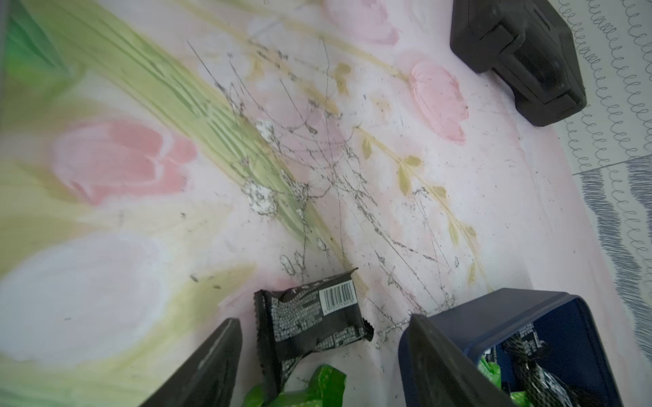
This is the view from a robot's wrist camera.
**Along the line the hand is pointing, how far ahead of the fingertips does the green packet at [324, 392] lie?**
0.014 m

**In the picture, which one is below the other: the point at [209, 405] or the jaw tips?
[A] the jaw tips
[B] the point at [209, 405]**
B

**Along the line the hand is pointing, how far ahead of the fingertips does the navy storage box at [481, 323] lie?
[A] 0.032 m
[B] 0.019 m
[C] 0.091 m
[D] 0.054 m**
D

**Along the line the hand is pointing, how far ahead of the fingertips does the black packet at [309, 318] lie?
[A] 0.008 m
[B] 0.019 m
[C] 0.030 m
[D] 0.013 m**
C

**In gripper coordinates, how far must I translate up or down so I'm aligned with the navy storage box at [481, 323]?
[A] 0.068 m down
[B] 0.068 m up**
A

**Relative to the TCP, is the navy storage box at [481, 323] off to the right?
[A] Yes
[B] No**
A

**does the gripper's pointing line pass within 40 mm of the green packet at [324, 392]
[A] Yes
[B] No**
B

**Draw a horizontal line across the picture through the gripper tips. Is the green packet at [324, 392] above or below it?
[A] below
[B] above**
A

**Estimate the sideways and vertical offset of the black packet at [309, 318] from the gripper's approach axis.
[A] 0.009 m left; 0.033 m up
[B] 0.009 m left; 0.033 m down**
B

